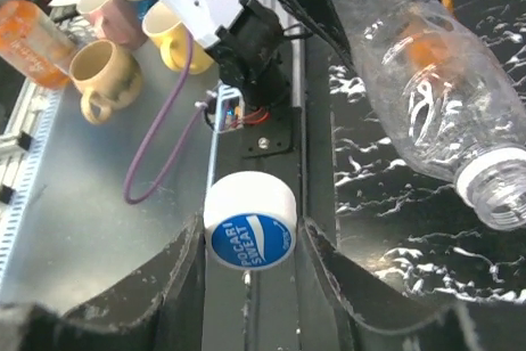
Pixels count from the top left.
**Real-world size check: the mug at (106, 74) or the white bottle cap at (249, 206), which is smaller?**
white bottle cap

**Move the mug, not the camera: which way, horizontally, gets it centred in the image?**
right

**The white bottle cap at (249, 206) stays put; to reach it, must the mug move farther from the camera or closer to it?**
closer

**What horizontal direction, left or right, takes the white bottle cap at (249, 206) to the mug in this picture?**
left

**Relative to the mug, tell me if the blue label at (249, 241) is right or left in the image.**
right

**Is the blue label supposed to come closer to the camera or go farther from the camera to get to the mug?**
farther

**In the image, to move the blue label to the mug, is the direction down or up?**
up

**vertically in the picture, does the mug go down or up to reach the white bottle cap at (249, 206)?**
down

